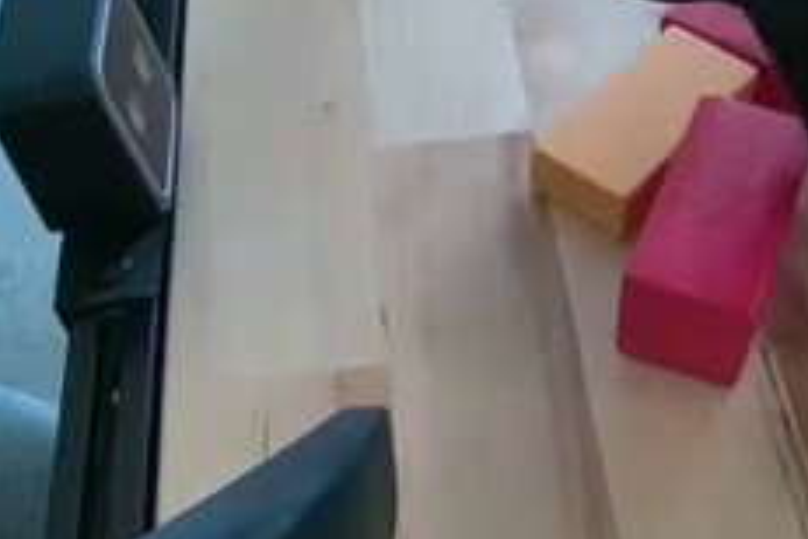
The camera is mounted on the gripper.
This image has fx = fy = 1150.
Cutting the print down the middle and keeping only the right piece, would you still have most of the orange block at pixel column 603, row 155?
yes
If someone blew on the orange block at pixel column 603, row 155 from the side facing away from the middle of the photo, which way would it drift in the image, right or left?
left
